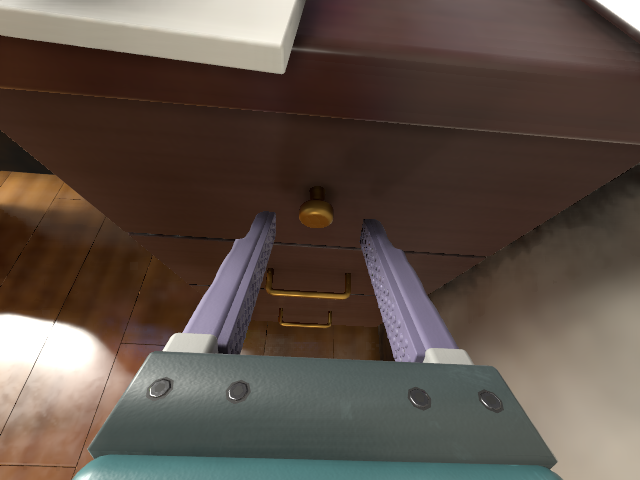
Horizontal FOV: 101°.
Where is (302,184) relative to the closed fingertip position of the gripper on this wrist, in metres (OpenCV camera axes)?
(-0.012, -0.031, 0.019)

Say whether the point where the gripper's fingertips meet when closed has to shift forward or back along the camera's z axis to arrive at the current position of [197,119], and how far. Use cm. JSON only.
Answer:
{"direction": "back", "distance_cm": 2.6}

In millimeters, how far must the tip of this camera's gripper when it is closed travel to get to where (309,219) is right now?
14

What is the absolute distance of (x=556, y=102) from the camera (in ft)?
0.335

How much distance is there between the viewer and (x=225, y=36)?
0.071 m

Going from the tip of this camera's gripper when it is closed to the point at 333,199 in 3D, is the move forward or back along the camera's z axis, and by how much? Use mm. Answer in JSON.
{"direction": "forward", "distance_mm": 33}

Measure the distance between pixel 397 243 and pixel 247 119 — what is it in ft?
0.592

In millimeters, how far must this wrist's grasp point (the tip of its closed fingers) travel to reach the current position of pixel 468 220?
134

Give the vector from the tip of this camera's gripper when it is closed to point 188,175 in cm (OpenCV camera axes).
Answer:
(-9.0, -3.7, 1.5)

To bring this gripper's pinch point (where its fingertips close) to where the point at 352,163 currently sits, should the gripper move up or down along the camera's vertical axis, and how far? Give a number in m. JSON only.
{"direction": "up", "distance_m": 0.040}

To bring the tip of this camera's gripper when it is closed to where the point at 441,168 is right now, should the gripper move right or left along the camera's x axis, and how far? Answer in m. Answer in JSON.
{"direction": "right", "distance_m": 0.078}

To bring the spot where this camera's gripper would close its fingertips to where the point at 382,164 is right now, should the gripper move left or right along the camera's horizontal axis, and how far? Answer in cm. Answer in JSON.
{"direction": "right", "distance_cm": 4.0}

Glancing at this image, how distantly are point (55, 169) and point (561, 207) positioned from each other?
365mm

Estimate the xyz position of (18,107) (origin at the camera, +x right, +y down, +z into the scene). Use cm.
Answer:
(-15.9, -7.0, 14.0)

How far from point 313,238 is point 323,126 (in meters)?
0.132

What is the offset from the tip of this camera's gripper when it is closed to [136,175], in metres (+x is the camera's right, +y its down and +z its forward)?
(-0.128, -0.037, 0.018)

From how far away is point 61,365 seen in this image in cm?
67.3

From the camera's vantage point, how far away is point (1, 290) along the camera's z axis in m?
0.744

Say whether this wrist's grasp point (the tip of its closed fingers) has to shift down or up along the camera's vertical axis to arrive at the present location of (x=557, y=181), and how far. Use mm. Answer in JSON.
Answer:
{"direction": "up", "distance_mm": 30}

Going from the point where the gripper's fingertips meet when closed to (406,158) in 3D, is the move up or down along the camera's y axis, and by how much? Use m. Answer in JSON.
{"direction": "up", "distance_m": 0.041}
